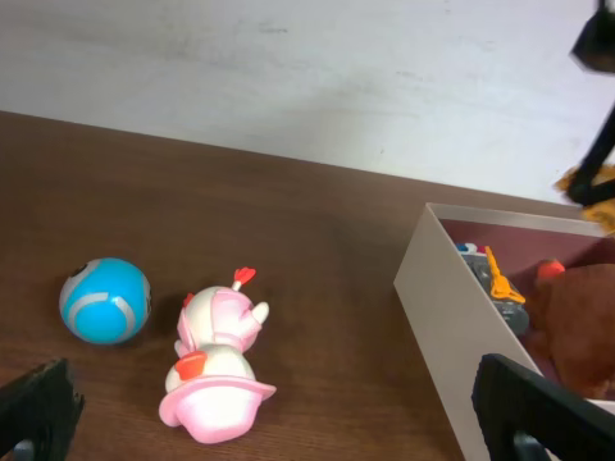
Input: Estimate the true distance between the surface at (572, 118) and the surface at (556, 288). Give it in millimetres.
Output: It's about 354mm.
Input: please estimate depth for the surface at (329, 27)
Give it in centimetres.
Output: Close to 53.6cm.
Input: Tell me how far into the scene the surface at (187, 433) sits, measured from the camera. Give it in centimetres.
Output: Roughly 24.8cm.
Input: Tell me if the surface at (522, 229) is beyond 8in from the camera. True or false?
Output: true
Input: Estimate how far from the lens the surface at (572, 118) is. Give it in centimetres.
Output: That's 60.4cm.
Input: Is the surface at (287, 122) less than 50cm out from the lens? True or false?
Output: false
